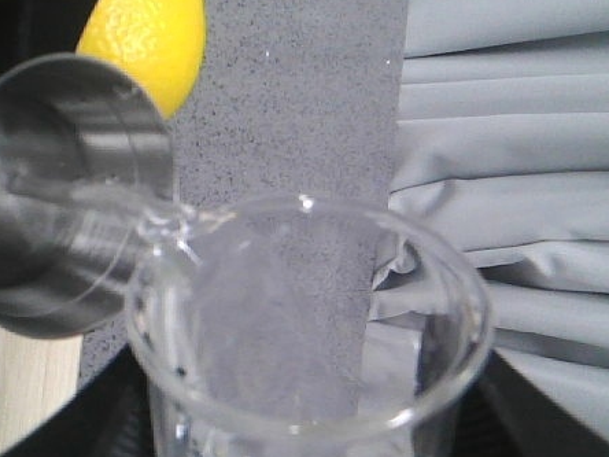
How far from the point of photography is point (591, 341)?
47.8 centimetres

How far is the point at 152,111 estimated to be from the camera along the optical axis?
0.119m

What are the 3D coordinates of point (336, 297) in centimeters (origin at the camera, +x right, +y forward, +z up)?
(0.6, 12.0, -1.2)

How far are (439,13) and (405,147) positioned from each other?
118 millimetres

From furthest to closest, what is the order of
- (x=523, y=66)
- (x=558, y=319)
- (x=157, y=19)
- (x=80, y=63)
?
(x=523, y=66) > (x=558, y=319) > (x=157, y=19) > (x=80, y=63)

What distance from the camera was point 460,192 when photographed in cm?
55.3

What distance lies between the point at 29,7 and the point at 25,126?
2.4 cm

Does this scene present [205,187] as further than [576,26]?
No

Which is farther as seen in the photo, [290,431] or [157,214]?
[157,214]

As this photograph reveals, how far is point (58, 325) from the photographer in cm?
11.1

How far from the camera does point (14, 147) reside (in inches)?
4.46

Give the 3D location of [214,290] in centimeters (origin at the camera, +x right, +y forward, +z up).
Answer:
(-1.4, 10.6, -1.0)

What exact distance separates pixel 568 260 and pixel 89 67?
17.15 inches

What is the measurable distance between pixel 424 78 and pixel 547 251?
18.6 centimetres

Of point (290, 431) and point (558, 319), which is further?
point (558, 319)

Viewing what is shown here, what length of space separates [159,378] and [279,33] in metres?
0.367

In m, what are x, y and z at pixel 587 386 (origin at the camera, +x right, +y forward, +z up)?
(0.199, 0.482, -0.110)

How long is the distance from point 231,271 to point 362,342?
32 mm

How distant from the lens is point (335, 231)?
0.357 ft

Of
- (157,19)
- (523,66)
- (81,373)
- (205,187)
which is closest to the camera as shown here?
(157,19)

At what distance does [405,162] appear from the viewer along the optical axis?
0.576m

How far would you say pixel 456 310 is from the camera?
4.22 inches

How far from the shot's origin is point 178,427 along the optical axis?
8.7 centimetres
